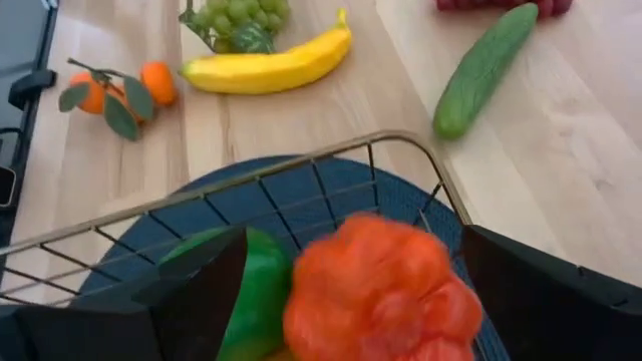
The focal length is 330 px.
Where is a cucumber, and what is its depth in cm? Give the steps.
Location: (487, 60)
Edges: (464, 56), (500, 79)
Size in pixels = sqrt((500 - 464)^2 + (79 - 56)^2) = 43 px
Actual size ≈ 3.6 cm
Distance from the camera = focal length * actual size / size in pixels = 330 * 3.6 / 43 = 27.6 cm
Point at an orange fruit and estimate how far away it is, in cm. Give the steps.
Location: (156, 80)
Edges: (152, 62), (164, 106)
Size in pixels = sqrt((164 - 152)^2 + (106 - 62)^2) = 46 px
Actual size ≈ 4.4 cm
Distance from the camera = focal length * actual size / size in pixels = 330 * 4.4 / 46 = 31.6 cm
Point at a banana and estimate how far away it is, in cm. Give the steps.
Location: (228, 73)
Edges: (200, 88), (351, 37)
Size in pixels = sqrt((351 - 200)^2 + (88 - 37)^2) = 159 px
Actual size ≈ 16.6 cm
Distance from the camera = focal length * actual size / size in pixels = 330 * 16.6 / 159 = 34.5 cm
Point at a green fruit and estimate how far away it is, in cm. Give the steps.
Location: (251, 38)
Edges: (232, 37), (270, 37)
Size in pixels = 270 - 232 = 38 px
Actual size ≈ 4.0 cm
Distance from the camera = focal length * actual size / size in pixels = 330 * 4.0 / 38 = 34.7 cm
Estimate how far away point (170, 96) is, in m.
0.338
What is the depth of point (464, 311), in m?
0.118
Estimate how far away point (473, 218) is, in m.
0.254
